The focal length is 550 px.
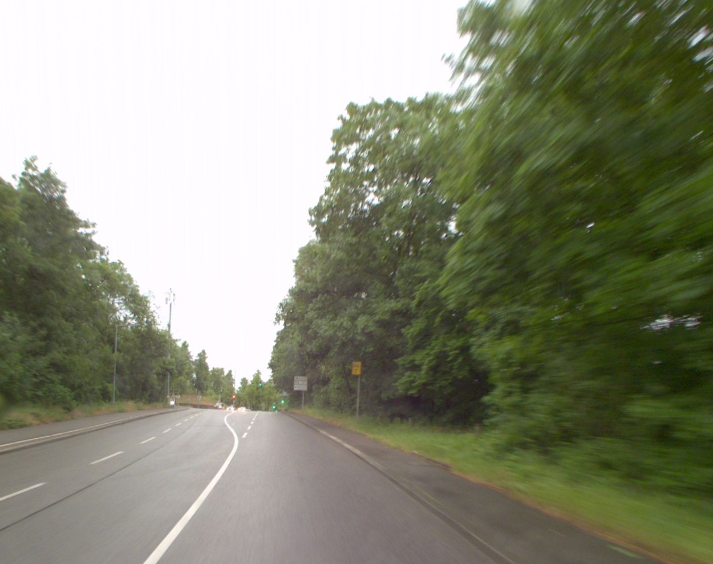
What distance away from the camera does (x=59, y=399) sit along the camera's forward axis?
29615 millimetres

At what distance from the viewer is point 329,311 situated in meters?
28.1

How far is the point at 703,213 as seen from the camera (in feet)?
18.7

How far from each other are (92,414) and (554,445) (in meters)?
33.6

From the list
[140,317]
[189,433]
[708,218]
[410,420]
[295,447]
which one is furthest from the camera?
[140,317]

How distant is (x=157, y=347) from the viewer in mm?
61486

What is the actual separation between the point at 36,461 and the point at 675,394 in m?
13.2

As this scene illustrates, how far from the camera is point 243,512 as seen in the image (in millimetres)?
6888

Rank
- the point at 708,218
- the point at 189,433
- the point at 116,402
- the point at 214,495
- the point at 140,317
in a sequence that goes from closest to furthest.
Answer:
1. the point at 708,218
2. the point at 214,495
3. the point at 189,433
4. the point at 116,402
5. the point at 140,317

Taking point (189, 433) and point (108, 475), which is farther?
point (189, 433)

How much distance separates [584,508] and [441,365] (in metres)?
16.5

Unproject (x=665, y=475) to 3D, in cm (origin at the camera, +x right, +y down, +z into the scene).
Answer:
(424, 267, 790)

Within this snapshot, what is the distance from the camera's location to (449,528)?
6.06 metres

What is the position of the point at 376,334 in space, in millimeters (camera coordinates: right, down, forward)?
(792, 2346, 25145)

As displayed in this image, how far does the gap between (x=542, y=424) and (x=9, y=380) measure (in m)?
25.5

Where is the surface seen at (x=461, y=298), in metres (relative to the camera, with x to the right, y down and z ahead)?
(1.81, 0.33, 10.29)

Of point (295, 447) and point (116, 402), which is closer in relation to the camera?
point (295, 447)

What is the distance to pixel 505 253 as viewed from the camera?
10.4m

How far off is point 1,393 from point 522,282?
84.7ft

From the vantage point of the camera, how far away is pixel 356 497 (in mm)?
7993

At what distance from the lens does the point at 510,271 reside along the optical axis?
10.4 m

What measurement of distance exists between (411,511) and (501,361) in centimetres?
636

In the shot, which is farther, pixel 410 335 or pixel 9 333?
pixel 9 333
